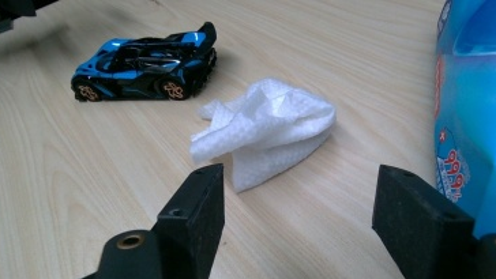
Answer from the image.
Input: Sweeping a sheet leftward across the whole view, which ends up covered last: the white tissue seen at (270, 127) or the car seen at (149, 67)?
Output: The car.
Input: If things can only be pushed rightward in the camera's view, which of the white tissue or the car should be pushed to widen the gap between them?
Output: The white tissue.
Input: Scrolling through this picture from its lower end, which of the white tissue or the car do you come across first?
Output: The white tissue.
